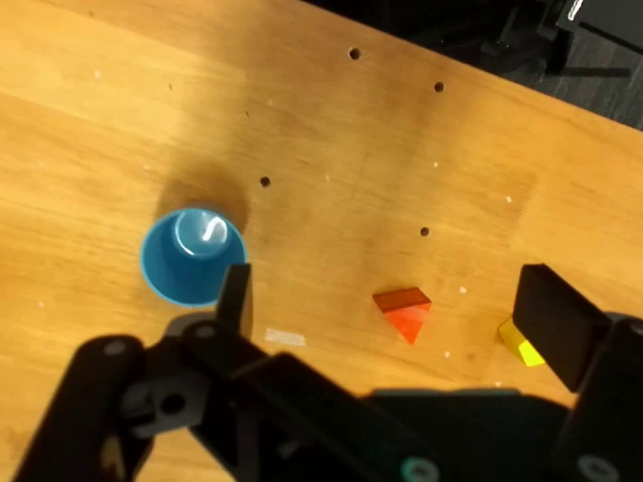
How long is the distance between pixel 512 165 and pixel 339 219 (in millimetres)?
175

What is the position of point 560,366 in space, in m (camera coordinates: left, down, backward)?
(-0.066, 0.035, -0.138)

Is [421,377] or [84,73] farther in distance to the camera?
[421,377]

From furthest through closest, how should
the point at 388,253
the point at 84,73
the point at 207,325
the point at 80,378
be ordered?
the point at 388,253, the point at 84,73, the point at 207,325, the point at 80,378

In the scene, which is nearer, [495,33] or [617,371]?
[617,371]

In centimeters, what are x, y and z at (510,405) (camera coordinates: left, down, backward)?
(-3.6, 3.2, -9.6)

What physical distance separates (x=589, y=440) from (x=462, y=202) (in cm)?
42.6

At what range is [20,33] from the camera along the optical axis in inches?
15.47

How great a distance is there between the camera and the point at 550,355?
0.14 metres

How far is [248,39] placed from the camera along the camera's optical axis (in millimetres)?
421

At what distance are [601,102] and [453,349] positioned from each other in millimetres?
1103

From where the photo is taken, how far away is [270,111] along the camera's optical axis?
17.24 inches

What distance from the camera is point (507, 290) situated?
0.52 metres

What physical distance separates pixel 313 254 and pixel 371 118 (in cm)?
13.8

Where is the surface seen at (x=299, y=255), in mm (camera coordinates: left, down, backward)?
(22, 14, -471)

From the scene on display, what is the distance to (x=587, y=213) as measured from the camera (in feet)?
1.67

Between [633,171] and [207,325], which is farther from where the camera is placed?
[633,171]

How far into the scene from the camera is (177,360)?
4.31 inches

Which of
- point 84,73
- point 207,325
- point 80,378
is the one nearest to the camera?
point 80,378

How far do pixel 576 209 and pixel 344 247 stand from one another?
0.24m

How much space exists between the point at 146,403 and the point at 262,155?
356mm

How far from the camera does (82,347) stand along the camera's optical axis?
104mm

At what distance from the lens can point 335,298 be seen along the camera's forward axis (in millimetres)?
485
